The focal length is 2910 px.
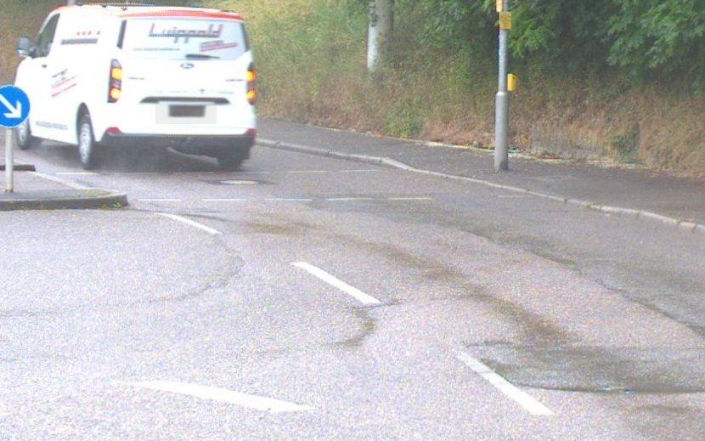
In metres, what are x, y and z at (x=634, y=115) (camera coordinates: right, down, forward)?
(3.51, -1.30, 36.12)

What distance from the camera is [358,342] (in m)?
17.2

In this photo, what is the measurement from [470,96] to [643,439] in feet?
89.6

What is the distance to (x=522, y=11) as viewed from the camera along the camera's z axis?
34193mm

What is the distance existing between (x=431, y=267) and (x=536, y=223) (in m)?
5.43

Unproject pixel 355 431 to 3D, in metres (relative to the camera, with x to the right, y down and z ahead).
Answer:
(0.01, 0.93, 12.95)

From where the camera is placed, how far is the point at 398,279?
70.2 ft

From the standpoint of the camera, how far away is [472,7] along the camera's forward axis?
125ft

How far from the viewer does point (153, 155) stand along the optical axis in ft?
112

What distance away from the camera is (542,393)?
47.8 ft

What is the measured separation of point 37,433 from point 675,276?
9.42 m

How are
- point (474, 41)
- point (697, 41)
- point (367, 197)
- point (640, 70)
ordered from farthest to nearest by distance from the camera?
1. point (474, 41)
2. point (640, 70)
3. point (697, 41)
4. point (367, 197)

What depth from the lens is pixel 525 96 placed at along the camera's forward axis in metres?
38.9

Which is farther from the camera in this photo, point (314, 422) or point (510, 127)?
point (510, 127)

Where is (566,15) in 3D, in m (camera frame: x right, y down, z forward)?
(2.69, -2.57, 36.56)

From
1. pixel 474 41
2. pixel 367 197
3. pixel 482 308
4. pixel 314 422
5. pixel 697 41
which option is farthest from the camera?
pixel 474 41

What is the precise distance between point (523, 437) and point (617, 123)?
76.8ft

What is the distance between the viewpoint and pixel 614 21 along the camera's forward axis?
3608cm

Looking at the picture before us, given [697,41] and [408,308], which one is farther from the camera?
[697,41]

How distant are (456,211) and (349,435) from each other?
1598 cm

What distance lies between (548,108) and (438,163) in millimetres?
3078

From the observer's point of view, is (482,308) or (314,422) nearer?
(314,422)

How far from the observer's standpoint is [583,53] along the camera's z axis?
1463 inches
